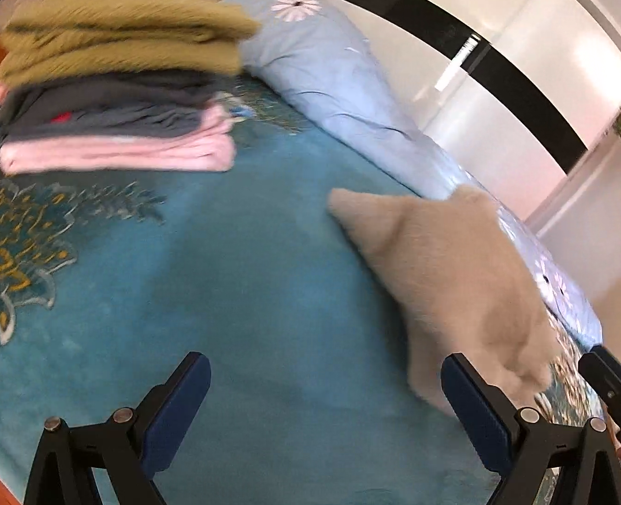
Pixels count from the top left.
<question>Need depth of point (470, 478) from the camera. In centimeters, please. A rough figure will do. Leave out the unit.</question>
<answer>19</answer>
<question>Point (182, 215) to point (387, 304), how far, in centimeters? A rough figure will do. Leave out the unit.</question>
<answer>24</answer>
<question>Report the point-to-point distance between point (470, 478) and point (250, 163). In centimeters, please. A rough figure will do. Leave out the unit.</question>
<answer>48</answer>
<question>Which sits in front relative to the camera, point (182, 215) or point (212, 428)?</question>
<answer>point (212, 428)</answer>
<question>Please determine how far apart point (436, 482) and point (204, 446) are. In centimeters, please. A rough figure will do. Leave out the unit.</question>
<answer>21</answer>
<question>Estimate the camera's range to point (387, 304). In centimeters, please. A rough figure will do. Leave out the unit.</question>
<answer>31</answer>
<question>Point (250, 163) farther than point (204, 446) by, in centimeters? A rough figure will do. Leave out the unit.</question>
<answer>25</answer>
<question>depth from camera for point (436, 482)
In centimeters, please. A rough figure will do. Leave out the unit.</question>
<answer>18</answer>
